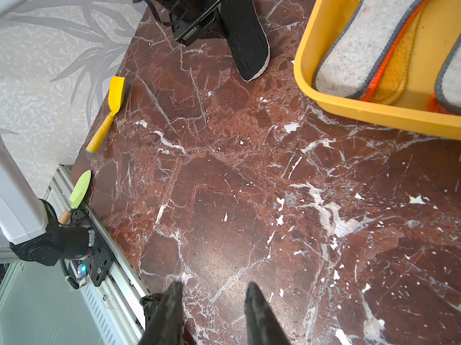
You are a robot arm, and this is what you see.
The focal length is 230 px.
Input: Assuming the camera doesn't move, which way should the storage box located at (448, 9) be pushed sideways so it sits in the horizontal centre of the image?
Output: left
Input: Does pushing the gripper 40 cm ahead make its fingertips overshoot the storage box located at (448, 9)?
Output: yes
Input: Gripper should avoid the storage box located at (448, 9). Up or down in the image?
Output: down
